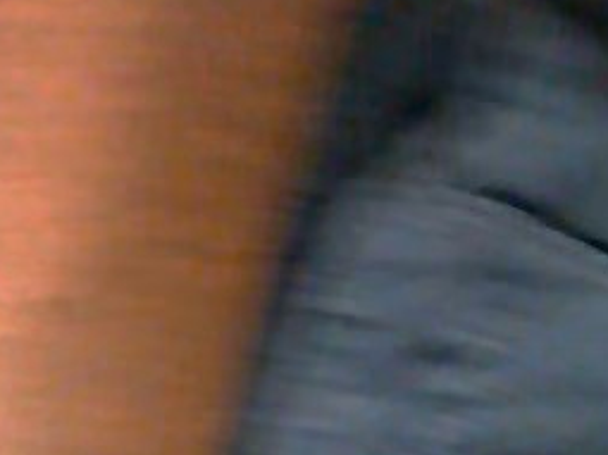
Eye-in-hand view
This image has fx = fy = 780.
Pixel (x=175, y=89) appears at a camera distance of 0.154m.
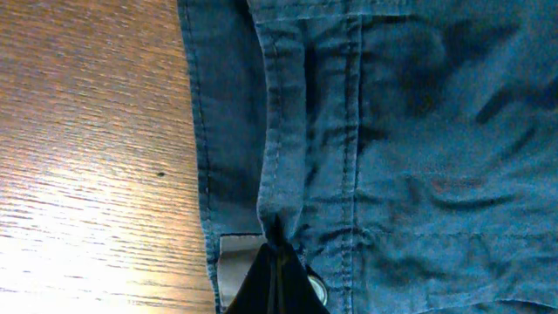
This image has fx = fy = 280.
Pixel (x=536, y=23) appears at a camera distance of 0.099m.
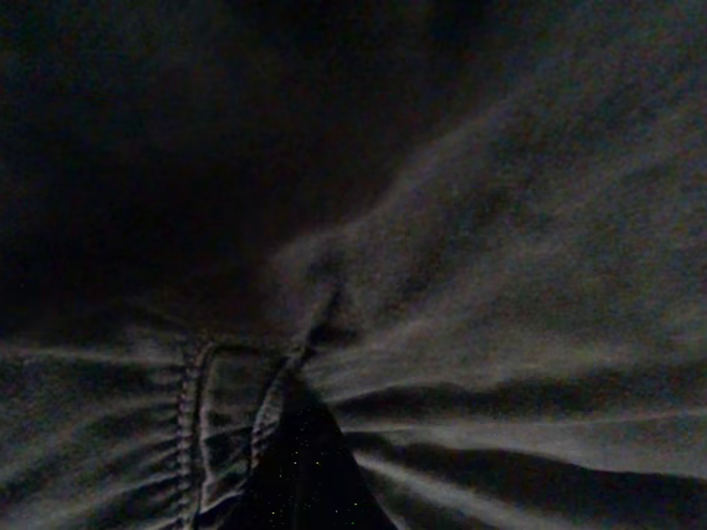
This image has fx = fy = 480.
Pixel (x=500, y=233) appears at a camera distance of 0.091m.
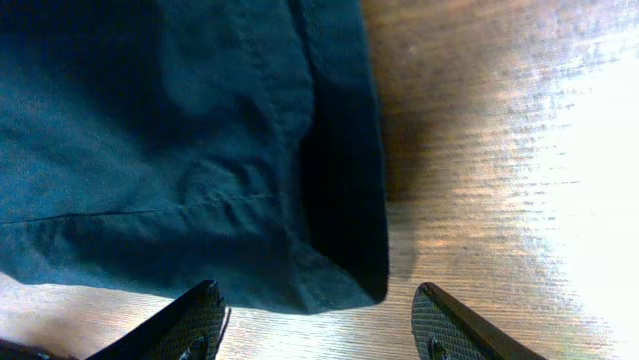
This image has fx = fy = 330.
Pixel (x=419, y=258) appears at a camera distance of 0.099m.
